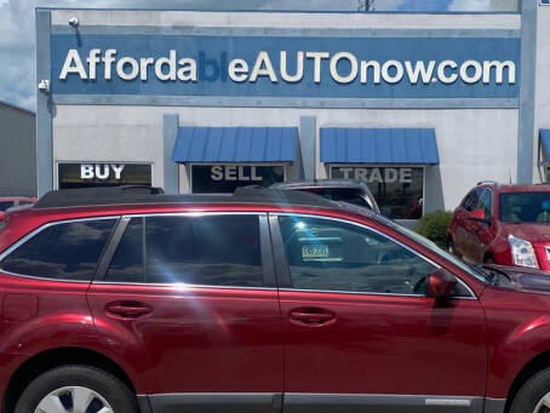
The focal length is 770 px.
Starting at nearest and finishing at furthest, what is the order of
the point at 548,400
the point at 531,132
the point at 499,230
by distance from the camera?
the point at 548,400 < the point at 499,230 < the point at 531,132

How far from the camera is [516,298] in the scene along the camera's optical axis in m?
4.42

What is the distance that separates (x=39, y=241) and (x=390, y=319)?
2144mm

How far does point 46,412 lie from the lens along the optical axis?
4.45 m

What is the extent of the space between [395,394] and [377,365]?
0.68ft

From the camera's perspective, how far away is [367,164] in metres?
17.5

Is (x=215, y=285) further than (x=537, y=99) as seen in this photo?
No

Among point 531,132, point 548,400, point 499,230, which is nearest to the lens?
point 548,400

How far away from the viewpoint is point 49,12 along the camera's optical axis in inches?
717

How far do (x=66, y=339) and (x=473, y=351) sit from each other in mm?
2318

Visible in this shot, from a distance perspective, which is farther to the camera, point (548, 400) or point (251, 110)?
point (251, 110)

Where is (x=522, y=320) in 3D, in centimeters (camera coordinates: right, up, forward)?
(143, -65, 434)

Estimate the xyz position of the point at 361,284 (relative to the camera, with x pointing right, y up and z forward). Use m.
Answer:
(0.51, -0.45, 4.49)

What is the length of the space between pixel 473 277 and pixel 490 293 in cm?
14

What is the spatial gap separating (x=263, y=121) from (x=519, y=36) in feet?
20.1

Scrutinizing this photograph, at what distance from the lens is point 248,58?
1809 cm

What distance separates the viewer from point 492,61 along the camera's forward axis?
692 inches

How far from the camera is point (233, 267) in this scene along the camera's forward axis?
179 inches

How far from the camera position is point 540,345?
4.29 meters

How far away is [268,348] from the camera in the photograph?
4.39 m

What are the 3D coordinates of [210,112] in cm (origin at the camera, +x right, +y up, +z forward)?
(-148, 216, 1809)

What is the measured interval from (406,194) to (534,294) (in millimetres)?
13489

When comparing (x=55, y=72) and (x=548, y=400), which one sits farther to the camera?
(x=55, y=72)
